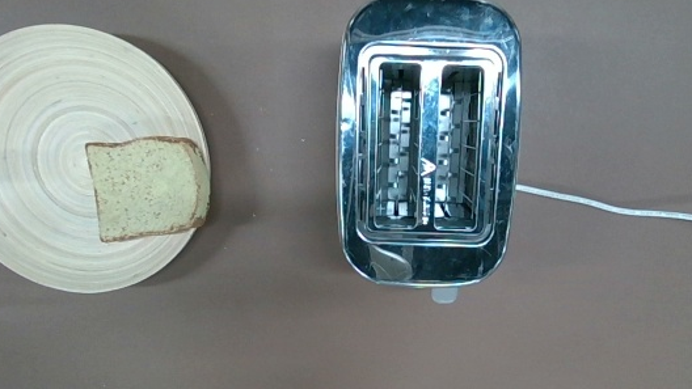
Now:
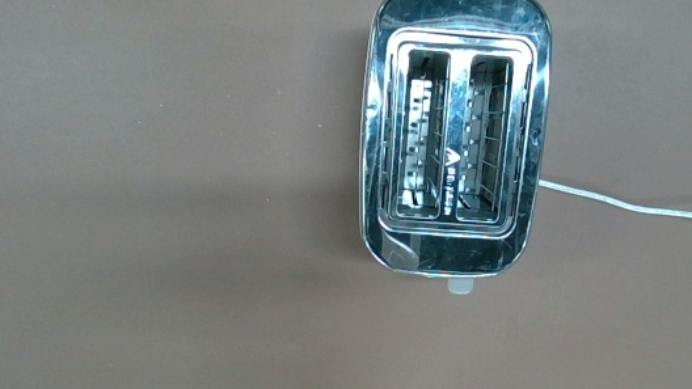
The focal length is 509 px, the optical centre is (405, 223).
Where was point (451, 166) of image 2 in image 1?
[427, 176]
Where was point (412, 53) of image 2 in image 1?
[384, 65]
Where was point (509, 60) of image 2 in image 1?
[480, 69]
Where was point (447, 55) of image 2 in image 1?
[419, 66]
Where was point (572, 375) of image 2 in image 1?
[565, 380]
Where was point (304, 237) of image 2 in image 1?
[291, 251]
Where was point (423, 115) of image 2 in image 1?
[403, 126]
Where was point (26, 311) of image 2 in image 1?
[18, 334]
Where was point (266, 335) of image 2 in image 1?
[257, 351]
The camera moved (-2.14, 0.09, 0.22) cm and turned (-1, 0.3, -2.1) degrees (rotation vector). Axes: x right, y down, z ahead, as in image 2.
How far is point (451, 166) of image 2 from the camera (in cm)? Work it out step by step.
Same point in image 1: (427, 176)
Lens distortion: small
Corrected for the turn = (427, 176) rotated by (1, -0.3, 2.1) degrees = (426, 168)
Disparity in x = 426 - 451 = -25 px
Pixels from centre = 426 - 405 = 21 px
Depth = (focal length * move right - pixels from centre * move ahead) / disparity = (509 * (-2.14) - 21 * 0.22) / (-25) = (-1089.26 - 4.62) / (-25) = -1093.88 / (-25) = 43.8 cm
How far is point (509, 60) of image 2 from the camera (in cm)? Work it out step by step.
Same point in image 1: (480, 69)
Lens distortion: small
Corrected for the turn = (480, 69) rotated by (1, -0.3, 2.1) degrees = (483, 62)
Disparity in x = 483 - 509 = -26 px
Pixels from centre = 483 - 405 = 78 px
Depth = (focal length * move right - pixels from centre * move ahead) / disparity = (509 * (-2.14) - 78 * 0.22) / (-26) = (-1089.26 - 17.16) / (-26) = -1106.42 / (-26) = 42.6 cm
